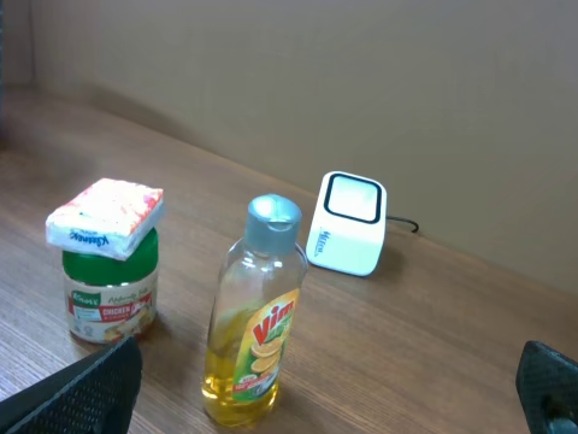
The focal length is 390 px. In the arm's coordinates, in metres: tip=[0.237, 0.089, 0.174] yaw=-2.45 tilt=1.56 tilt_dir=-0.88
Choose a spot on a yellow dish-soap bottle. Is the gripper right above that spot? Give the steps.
Yellow dish-soap bottle: pixel (265, 264)
Going straight down, the gripper lands: below the picture
Offset right in the picture ≈ -0.025 m
Offset up in the picture ≈ 0.122 m
Picture right, in the arm's axes = (cos(yaw), sin(yaw)) = (cos(-2.45), sin(-2.45)) = (-0.770, -0.638)
Picture up, in the arm's axes = (-sin(yaw), cos(yaw)) = (0.638, -0.770)
Move = offset right × picture right + offset up × picture up = -0.025 × (-0.770, -0.638) + 0.122 × (0.638, -0.770) = (0.097, -0.078) m
Target = tip + move = (0.237, 0.089) + (0.097, -0.078) = (0.334, 0.011) m
Distance to move = √(0.097² + (-0.078)²) = 0.124 m
Lined up (within 0.02 m)? 0.124 ≥ 0.02, so no
